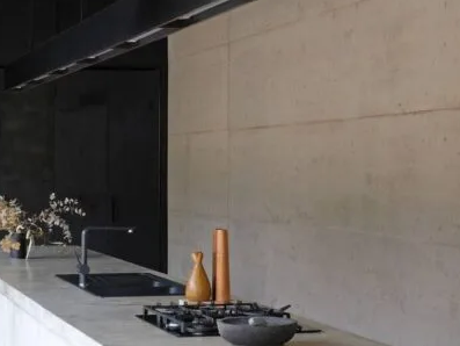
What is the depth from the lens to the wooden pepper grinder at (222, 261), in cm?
462.1
